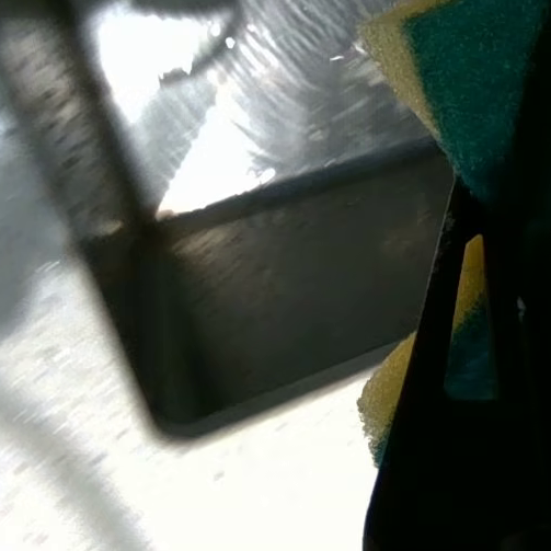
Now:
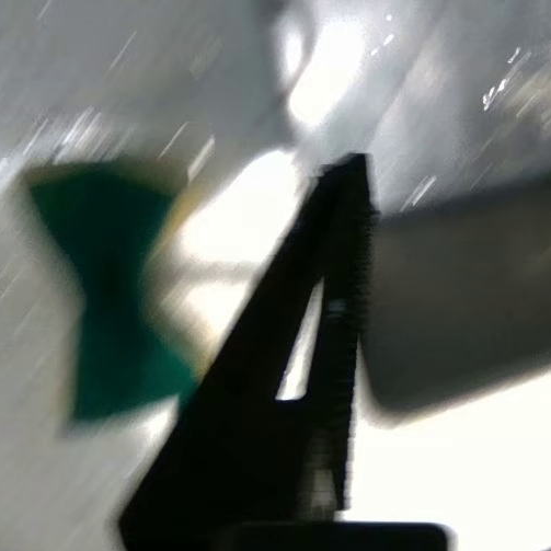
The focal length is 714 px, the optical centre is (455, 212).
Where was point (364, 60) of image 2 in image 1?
[191, 34]
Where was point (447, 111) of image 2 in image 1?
[289, 87]
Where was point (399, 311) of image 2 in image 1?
[219, 306]
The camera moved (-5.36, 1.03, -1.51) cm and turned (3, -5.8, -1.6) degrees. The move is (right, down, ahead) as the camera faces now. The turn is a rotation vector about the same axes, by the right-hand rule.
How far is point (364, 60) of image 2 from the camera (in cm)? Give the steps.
In image 1: (191, 34)
Lens distortion: small
Without the rotation = (191, 34) rotated by (-3, 5.8, 1.6) degrees = (277, 72)
Parallax in x = 277 - 364 = -87 px
Pixels from centre = 277 - 455 = -178 px
Depth = (focal length * move right - pixels from centre * move ahead) / parallax = (714 * (-5.36) - (-178) * (-1.51)) / (-87) = (-3827.04 - 268.78) / (-87) = -4095.82 / (-87) = 47.1 cm
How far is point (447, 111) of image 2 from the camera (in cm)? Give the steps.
In image 1: (289, 87)
Lens distortion: small
Without the rotation = (289, 87) rotated by (-3, 5.8, 1.6) degrees = (368, 124)
Parallax in x = 368 - 447 = -79 px
Pixels from centre = 368 - 455 = -87 px
Depth = (focal length * move right - pixels from centre * move ahead) / parallax = (714 * (-5.36) - (-87) * (-1.51)) / (-79) = (-3827.04 - 131.37) / (-79) = -3958.41 / (-79) = 50.1 cm
